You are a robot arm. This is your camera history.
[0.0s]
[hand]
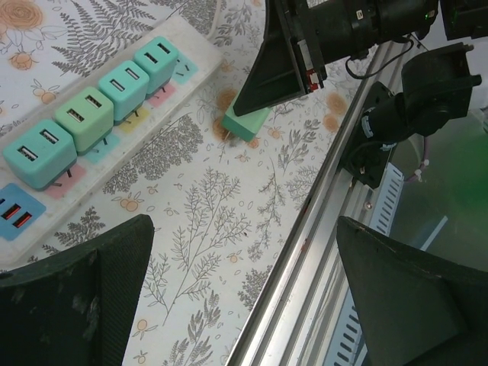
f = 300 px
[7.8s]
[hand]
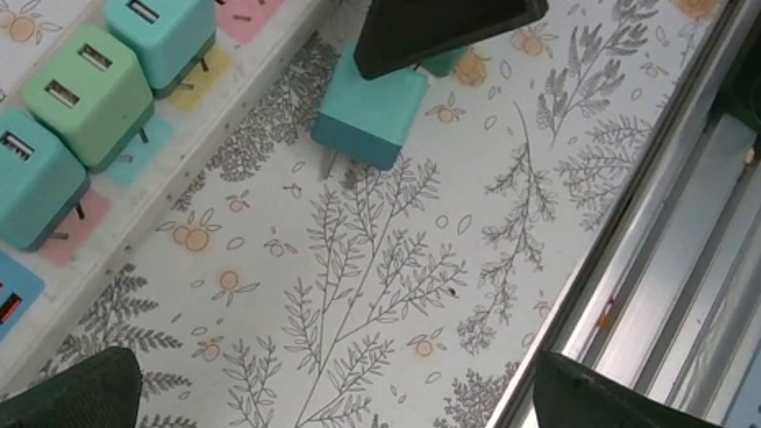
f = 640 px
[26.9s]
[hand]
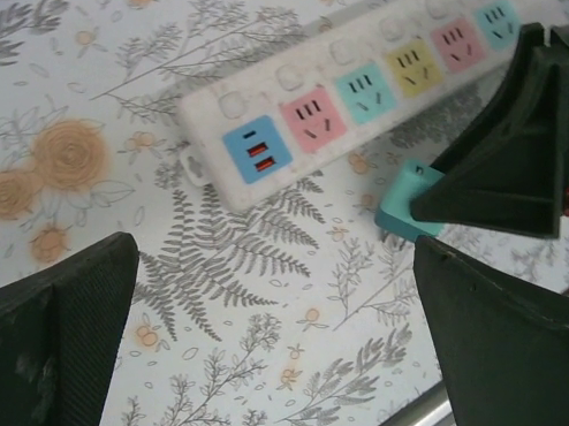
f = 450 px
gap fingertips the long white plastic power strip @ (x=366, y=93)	18 cm
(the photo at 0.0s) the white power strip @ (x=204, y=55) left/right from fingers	left: 5 cm
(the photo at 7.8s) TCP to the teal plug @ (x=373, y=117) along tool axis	16 cm
